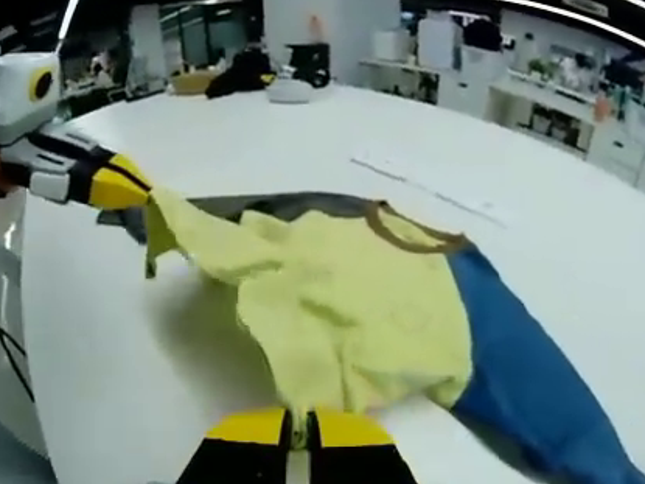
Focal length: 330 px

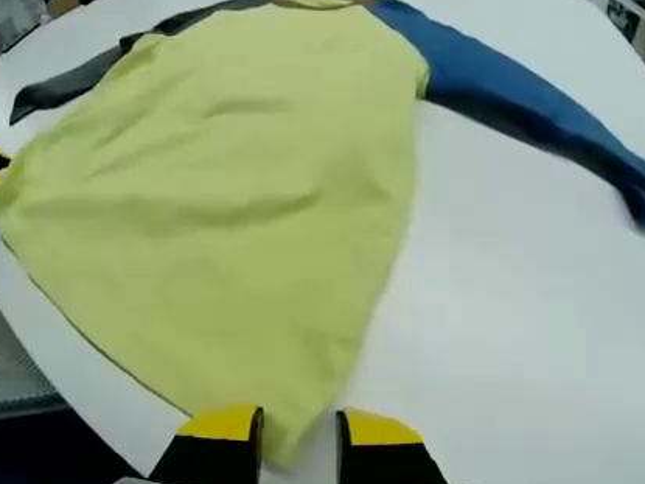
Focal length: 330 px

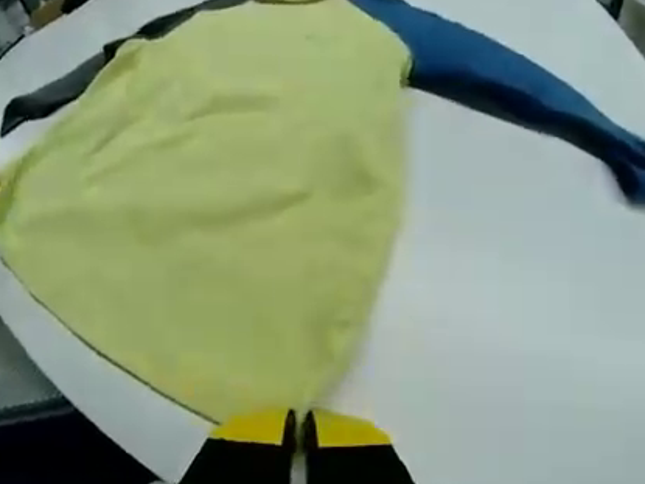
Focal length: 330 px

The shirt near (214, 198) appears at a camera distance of 18 cm.
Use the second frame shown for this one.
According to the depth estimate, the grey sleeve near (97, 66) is 31 cm from the camera.
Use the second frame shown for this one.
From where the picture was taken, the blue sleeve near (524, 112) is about 20 cm away.
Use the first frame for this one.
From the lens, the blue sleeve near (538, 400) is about 21 cm away.
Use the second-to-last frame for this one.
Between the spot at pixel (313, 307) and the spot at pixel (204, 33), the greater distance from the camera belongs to the spot at pixel (204, 33).
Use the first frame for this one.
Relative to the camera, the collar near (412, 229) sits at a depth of 40 cm.
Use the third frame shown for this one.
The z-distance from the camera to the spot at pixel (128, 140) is 21 cm.
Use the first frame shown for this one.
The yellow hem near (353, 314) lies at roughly 27 cm from the camera.
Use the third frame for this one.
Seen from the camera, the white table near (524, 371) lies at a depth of 12 cm.
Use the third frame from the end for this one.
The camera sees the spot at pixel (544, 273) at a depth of 35 cm.
